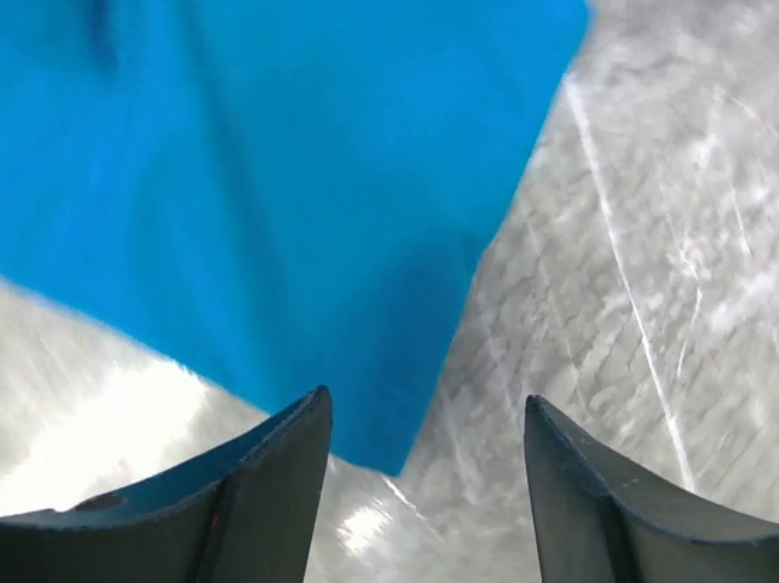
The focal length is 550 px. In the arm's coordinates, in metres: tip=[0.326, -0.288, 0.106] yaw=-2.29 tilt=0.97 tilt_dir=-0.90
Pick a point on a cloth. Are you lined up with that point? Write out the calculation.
Cloth: pixel (267, 186)
Going straight down, the gripper lands at: (388, 396)
Offset right in the picture: about -0.048 m
Offset up in the picture: about 0.082 m
Picture right, in the arm's axes = (cos(yaw), sin(yaw)) = (cos(-2.29), sin(-2.29)) = (-0.659, -0.752)
Picture up, in the arm's axes = (-sin(yaw), cos(yaw)) = (0.752, -0.659)
Move = offset right * picture right + offset up * picture up = -0.048 * (-0.659, -0.752) + 0.082 * (0.752, -0.659) = (0.093, -0.018) m
Target = tip + move = (0.326, -0.288) + (0.093, -0.018) = (0.419, -0.306) m
Distance to move = sqrt(0.093^2 + (-0.018)^2) = 0.095 m
Lined up (within 0.02 m)? 0.095 >= 0.02, so no
